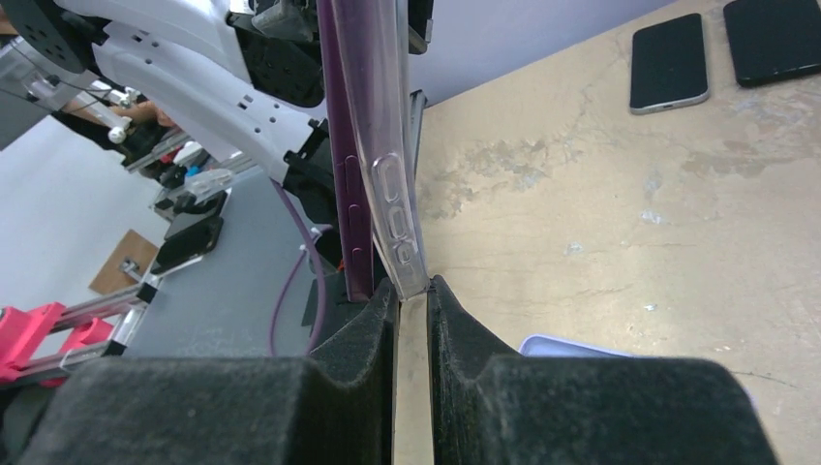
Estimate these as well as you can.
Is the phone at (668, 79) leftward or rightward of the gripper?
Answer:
right
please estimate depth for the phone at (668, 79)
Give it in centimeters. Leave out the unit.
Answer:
43.4
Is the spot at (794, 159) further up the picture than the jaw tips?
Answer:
yes
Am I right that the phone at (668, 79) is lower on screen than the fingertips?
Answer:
no
